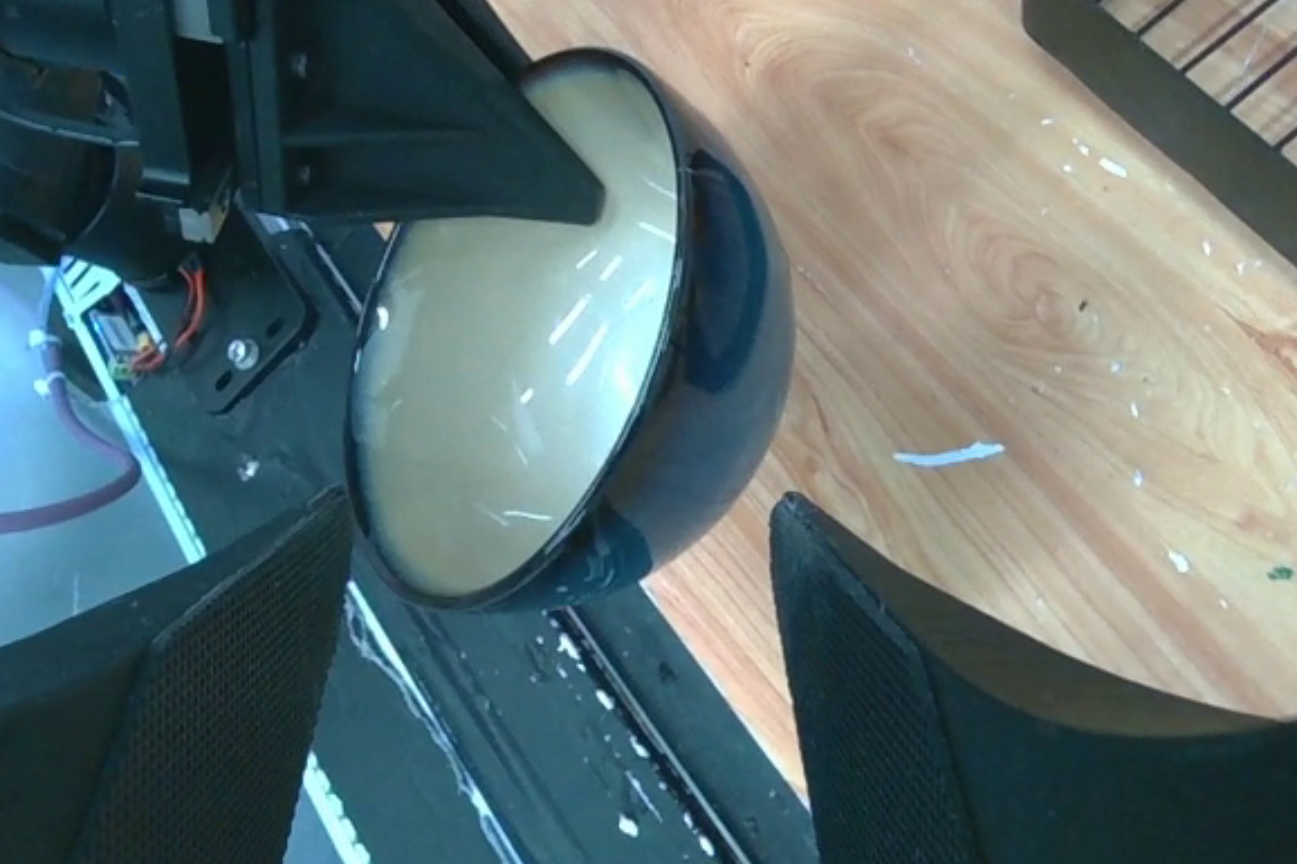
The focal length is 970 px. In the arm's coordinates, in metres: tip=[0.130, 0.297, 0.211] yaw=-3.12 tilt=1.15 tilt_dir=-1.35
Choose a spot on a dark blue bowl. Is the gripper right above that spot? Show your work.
Dark blue bowl: pixel (667, 481)
Spot straight below the gripper: (608, 523)
Error right in the image: about 0.008 m
Error up in the image: about 0.008 m
Image right, in the arm's axes = (cos(yaw), sin(yaw)) = (cos(-3.12), sin(-3.12)) = (-1.000, -0.022)
Image up, in the arm's axes = (-sin(yaw), cos(yaw)) = (0.022, -1.000)
Move = error right * image right + error up * image up = 0.008 * (-1.000, -0.022) + 0.008 * (0.022, -1.000) = (-0.008, -0.008) m
Target = tip + move = (0.130, 0.297) + (-0.008, -0.008) = (0.122, 0.289) m
Distance to move = sqrt((-0.008)^2 + (-0.008)^2) = 0.011 m
Lined up (within 0.02 m)? 0.011 < 0.02, so yes
